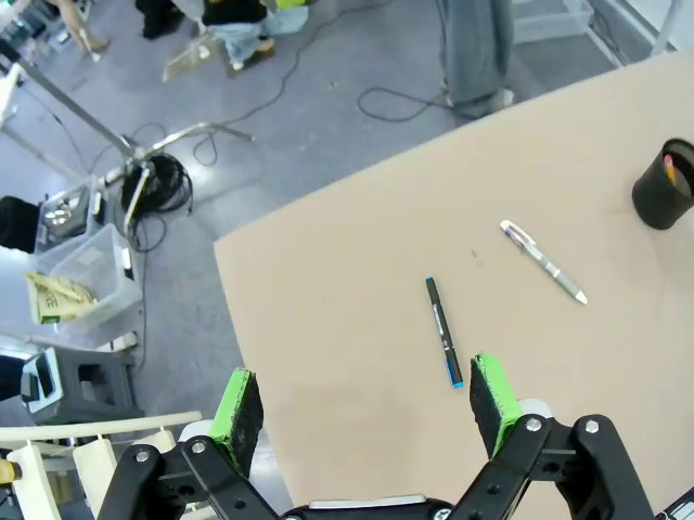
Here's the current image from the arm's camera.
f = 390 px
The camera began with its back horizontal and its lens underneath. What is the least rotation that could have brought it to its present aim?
About 22°.
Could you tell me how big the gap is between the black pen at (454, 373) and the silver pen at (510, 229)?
About 10.5 cm.
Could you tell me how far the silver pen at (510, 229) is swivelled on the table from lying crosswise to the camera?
About 48°.
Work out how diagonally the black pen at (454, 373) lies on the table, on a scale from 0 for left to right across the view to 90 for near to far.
About 78°.
